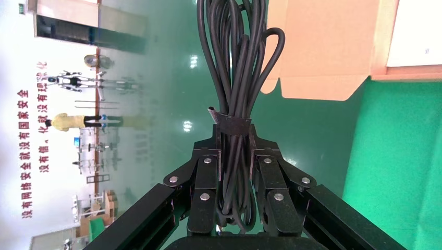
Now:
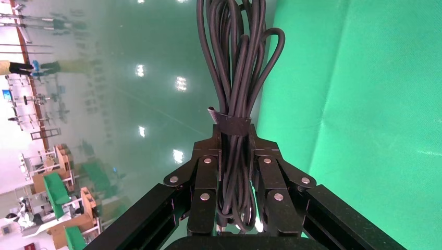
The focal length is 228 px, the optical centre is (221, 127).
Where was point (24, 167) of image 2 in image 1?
[76, 209]
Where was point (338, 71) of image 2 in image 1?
[435, 179]
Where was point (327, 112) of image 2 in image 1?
[424, 218]
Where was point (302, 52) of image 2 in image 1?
[390, 156]
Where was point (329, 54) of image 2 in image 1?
[422, 162]
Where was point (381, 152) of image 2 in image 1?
out of view
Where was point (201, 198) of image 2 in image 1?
on the gripper
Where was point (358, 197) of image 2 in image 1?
out of view
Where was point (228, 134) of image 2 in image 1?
on the gripper
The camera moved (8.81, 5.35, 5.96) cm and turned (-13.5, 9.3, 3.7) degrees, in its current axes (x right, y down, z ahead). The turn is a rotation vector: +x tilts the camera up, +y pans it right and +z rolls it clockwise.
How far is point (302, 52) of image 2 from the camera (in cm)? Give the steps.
Same point in image 1: (390, 156)
Lens distortion: small
Corrected for the turn = (390, 156) rotated by (13.5, -9.3, -3.7) degrees = (338, 93)
Shift in y = 93 - 52 = 41 px
Pixels from centre = 93 - 127 = -34 px
Depth = (focal length * move down - pixels from centre * move ahead) / shift = (228 * 5.35 - (-34) * 5.96) / 41 = (1219.8 - (-202.64)) / 41 = 1422.44 / 41 = 34.7 cm
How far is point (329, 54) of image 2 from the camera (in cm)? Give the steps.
Same point in image 1: (422, 162)
Lens distortion: small
Corrected for the turn = (422, 162) rotated by (13.5, -9.3, -3.7) degrees = (364, 97)
Shift in y = 97 - 54 = 43 px
Pixels from centre = 97 - 127 = -30 px
Depth = (focal length * move down - pixels from centre * move ahead) / shift = (228 * 5.35 - (-30) * 5.96) / 43 = (1219.8 - (-178.8)) / 43 = 1398.6 / 43 = 32.5 cm
